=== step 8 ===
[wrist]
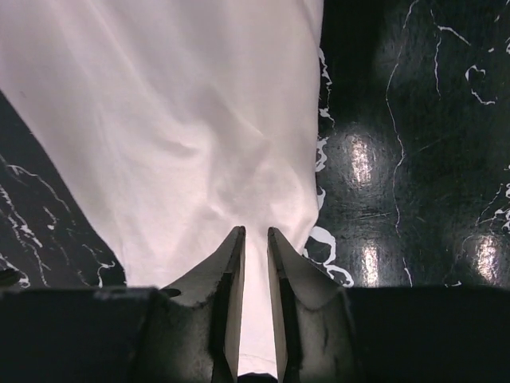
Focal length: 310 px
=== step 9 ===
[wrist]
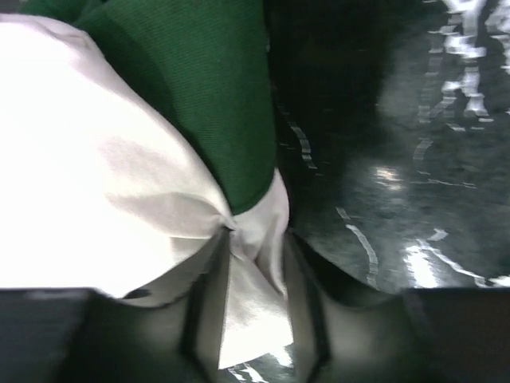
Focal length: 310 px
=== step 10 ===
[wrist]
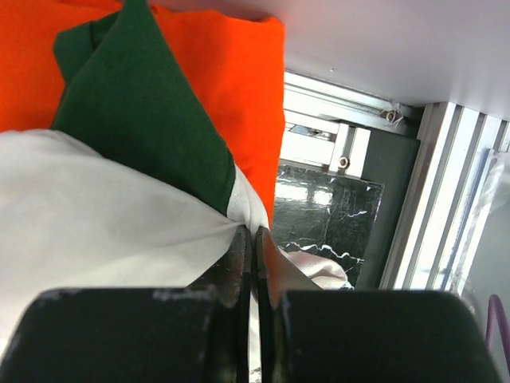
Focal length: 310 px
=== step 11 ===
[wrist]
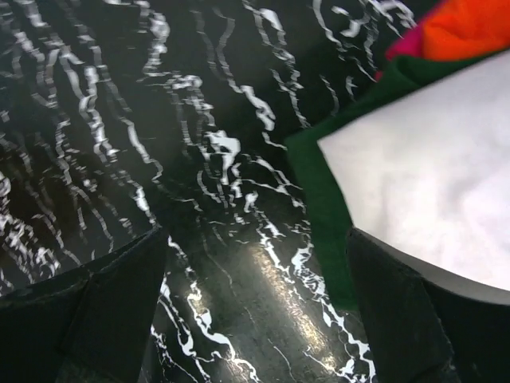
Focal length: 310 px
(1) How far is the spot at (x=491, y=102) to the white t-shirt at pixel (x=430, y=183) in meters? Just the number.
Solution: 0.060
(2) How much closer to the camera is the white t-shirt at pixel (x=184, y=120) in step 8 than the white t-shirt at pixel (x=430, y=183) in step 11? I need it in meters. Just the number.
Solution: 0.035
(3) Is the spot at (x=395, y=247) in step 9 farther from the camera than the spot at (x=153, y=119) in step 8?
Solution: No.
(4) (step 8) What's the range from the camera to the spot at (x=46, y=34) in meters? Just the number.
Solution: 0.167
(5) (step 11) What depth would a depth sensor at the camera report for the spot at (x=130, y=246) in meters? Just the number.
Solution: 0.118
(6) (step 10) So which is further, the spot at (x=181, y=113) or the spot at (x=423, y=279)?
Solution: spot at (x=423, y=279)
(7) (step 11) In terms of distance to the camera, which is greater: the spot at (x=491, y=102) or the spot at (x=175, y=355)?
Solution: spot at (x=175, y=355)
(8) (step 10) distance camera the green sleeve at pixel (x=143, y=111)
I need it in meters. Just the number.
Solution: 0.154
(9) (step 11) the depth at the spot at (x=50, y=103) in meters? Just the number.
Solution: 0.395
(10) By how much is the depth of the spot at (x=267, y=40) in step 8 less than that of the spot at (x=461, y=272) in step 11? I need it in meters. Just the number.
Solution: 0.056
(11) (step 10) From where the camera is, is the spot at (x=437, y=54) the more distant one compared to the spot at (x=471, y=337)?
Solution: Yes.
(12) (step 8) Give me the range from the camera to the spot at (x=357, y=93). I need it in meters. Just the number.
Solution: 0.164
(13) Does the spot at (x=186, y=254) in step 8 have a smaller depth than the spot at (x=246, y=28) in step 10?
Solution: No.
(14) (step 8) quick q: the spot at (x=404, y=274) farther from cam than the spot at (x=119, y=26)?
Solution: Yes.
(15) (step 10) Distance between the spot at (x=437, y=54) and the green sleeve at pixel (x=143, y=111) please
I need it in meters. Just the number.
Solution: 0.183
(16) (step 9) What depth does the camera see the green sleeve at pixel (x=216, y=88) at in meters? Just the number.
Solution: 0.097
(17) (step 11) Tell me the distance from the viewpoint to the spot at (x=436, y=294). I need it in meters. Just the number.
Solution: 0.074
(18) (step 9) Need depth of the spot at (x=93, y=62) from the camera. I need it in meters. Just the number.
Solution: 0.094
